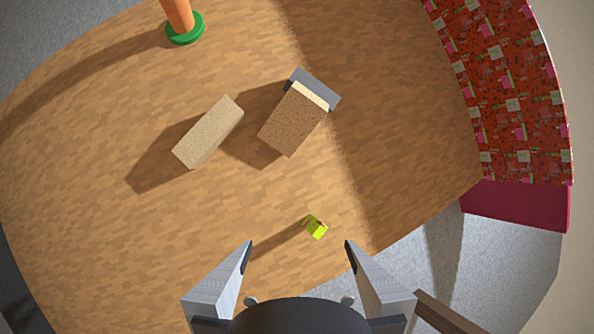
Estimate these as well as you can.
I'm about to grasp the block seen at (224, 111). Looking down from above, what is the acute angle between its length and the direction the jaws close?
46°
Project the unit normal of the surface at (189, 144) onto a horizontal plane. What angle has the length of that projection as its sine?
0°
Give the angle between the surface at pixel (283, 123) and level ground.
38°
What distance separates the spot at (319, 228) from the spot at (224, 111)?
27.1cm
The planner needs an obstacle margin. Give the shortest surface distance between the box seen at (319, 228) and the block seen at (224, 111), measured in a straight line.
23.9cm
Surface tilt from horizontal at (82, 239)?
0°
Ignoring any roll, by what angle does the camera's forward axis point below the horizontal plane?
77°
